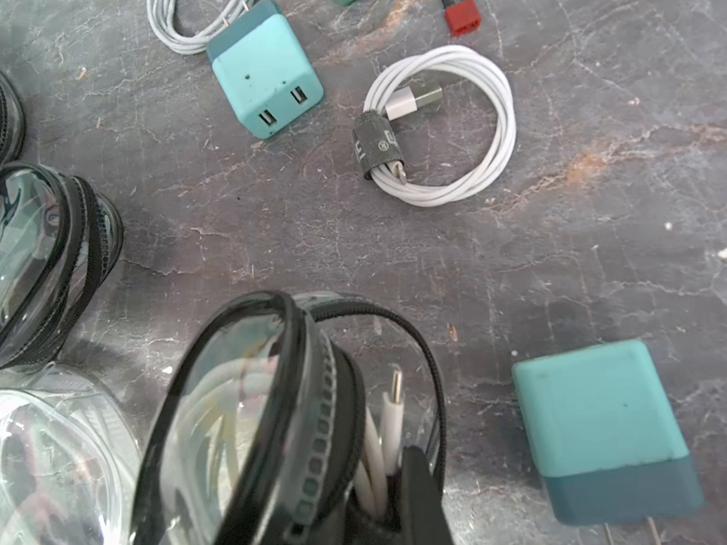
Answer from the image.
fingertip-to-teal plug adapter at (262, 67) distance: 6.5 inches.
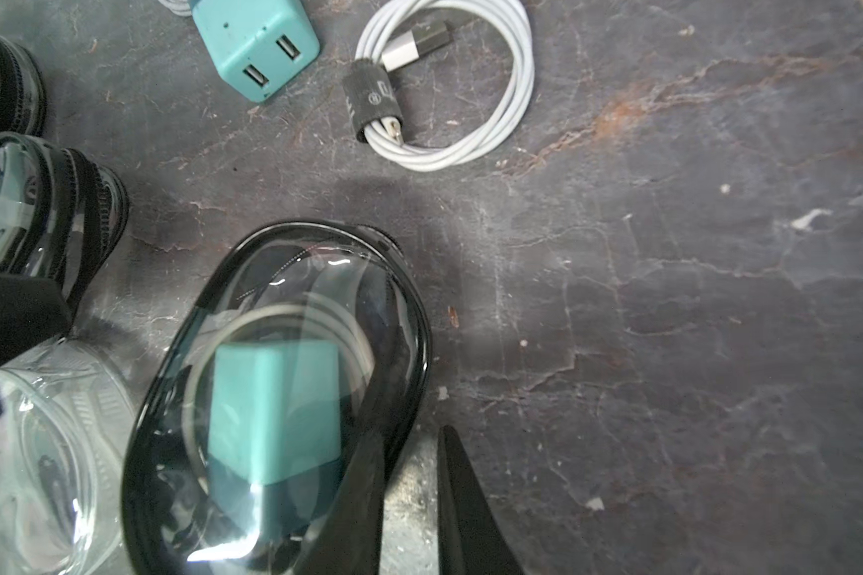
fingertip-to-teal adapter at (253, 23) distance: 6.2 inches.
